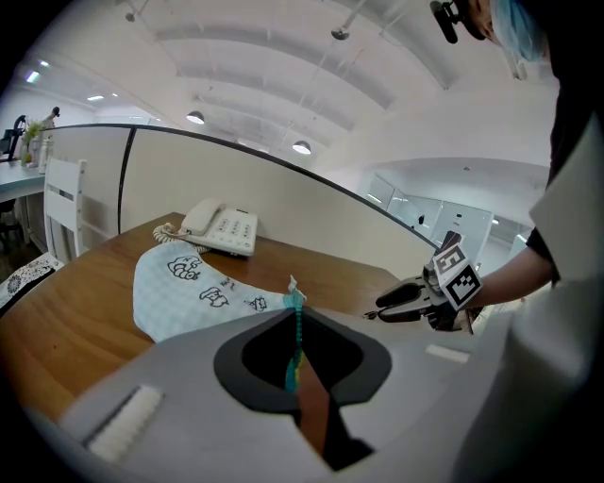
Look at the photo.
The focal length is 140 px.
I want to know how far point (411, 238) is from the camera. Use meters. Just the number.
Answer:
0.695
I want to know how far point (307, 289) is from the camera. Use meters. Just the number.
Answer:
0.295
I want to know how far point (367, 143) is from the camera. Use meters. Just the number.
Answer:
2.923
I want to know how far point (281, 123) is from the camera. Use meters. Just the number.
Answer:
3.918
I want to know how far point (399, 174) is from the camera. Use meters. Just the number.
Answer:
3.201
